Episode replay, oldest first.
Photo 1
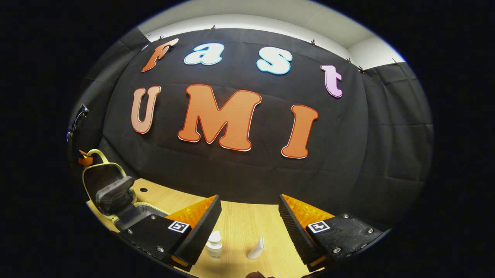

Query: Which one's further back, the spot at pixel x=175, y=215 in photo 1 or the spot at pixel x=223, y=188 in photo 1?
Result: The spot at pixel x=223, y=188 in photo 1
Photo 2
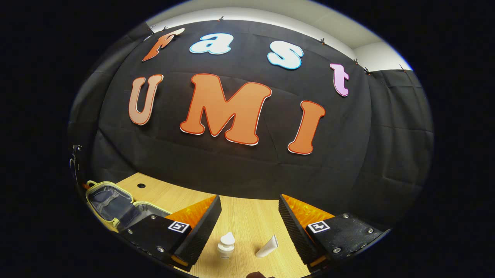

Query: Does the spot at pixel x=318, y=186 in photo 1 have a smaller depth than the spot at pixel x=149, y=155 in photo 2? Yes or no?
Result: No
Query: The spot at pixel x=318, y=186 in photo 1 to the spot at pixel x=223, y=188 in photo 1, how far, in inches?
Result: 22.0 inches
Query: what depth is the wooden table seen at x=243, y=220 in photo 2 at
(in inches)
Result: 18.2 inches
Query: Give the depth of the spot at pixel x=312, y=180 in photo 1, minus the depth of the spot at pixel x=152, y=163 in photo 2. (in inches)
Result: 4.1 inches
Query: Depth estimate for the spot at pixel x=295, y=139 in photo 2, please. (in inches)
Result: 21.8 inches
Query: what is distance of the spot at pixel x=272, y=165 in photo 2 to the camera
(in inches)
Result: 22.7 inches
